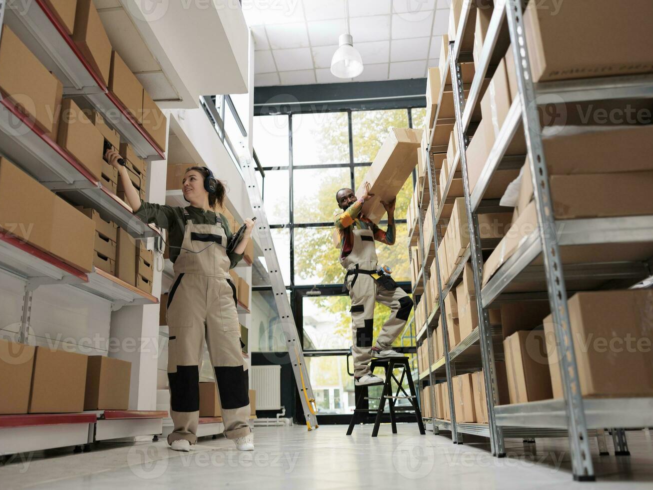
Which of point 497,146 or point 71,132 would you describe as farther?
point 71,132

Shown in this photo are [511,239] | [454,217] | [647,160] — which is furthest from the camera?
[454,217]

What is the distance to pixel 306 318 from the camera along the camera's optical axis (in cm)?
739

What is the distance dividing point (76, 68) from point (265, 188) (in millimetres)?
5687

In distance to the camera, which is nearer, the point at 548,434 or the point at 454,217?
the point at 548,434

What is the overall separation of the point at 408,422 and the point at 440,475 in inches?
204

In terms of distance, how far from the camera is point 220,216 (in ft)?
9.18

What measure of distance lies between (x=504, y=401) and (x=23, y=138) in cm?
215

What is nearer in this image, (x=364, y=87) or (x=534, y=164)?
(x=534, y=164)

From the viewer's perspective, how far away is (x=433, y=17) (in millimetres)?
7040

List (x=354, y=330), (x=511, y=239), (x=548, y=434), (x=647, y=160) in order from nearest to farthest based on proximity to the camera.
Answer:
(x=647, y=160) → (x=511, y=239) → (x=548, y=434) → (x=354, y=330)

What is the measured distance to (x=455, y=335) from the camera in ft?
9.74

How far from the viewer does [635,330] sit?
1287 millimetres

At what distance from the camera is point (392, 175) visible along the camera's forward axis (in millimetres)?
4153

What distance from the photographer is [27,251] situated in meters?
1.89

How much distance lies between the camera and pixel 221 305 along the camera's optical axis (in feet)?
8.42

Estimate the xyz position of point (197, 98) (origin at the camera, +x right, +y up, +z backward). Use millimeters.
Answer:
(-986, 1118, -4011)

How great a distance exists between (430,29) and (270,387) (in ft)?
17.4

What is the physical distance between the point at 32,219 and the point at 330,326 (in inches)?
223

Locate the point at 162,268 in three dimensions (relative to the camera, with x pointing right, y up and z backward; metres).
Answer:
(-1.11, -0.16, -3.54)

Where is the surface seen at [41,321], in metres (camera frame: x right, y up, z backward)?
(-1.39, -0.37, -2.53)

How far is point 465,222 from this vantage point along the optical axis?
2.48m

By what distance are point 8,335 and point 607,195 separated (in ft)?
7.67
